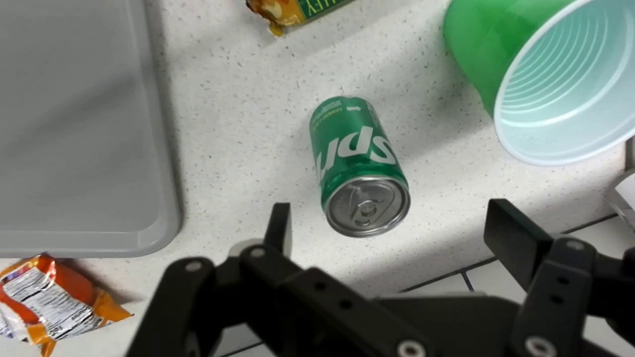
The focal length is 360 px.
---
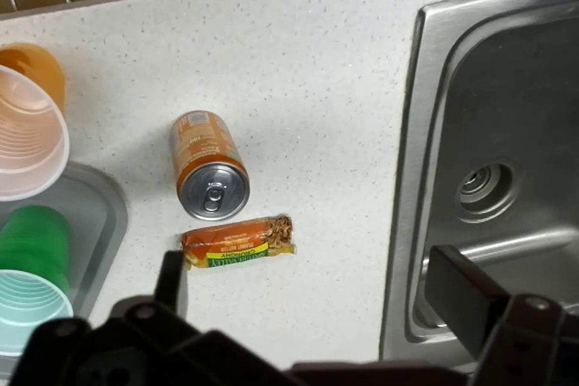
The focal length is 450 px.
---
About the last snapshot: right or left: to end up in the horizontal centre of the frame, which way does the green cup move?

Right.

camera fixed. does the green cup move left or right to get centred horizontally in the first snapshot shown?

Left.

